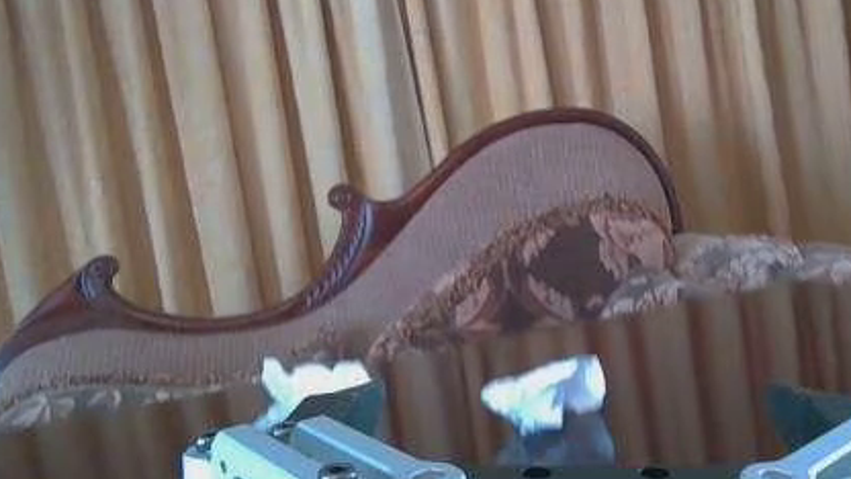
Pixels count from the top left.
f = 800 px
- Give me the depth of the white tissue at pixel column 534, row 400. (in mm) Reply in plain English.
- In this image, the depth of the white tissue at pixel column 534, row 400 is roughly 505 millimetres.
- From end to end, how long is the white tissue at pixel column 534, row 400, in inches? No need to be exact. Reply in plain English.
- At its longest, the white tissue at pixel column 534, row 400 measures roughly 3 inches.
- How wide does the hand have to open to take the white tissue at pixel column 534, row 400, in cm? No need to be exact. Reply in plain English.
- The width across the white tissue at pixel column 534, row 400 works out to 4 centimetres.
